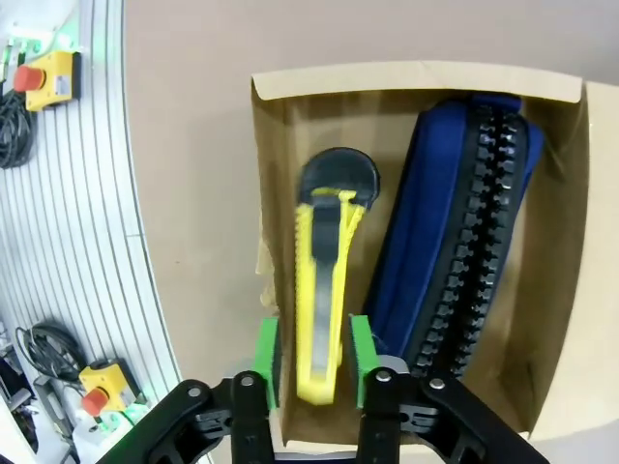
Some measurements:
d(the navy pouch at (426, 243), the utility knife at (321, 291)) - 0.058 m
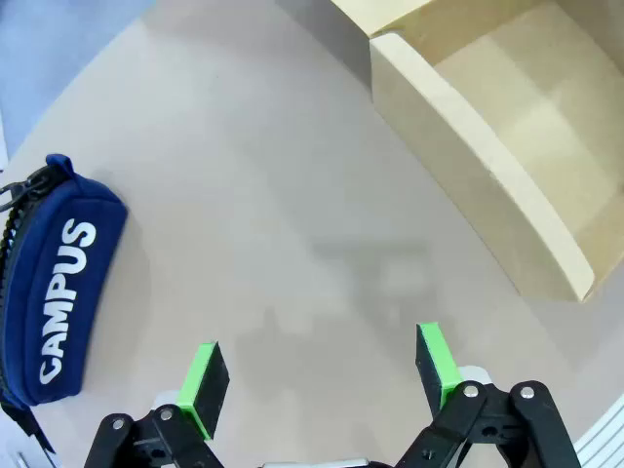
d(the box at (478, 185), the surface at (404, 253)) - 0.080 m
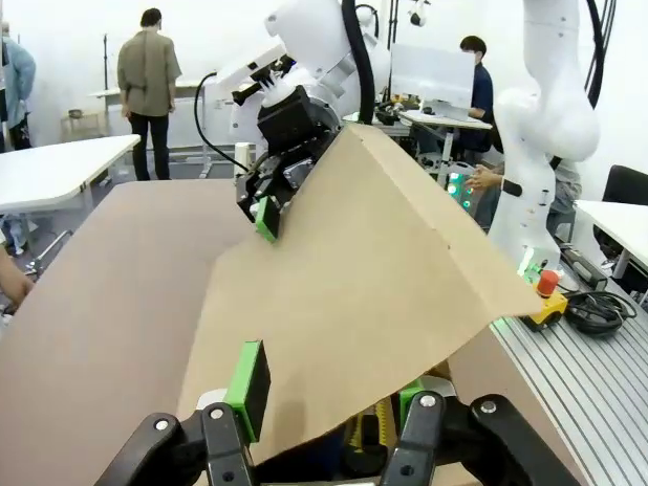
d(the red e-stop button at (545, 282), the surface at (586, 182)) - 2.310 m
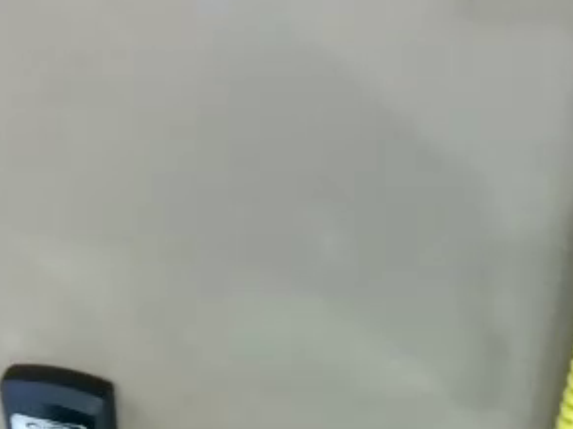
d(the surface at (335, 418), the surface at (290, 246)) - 0.046 m
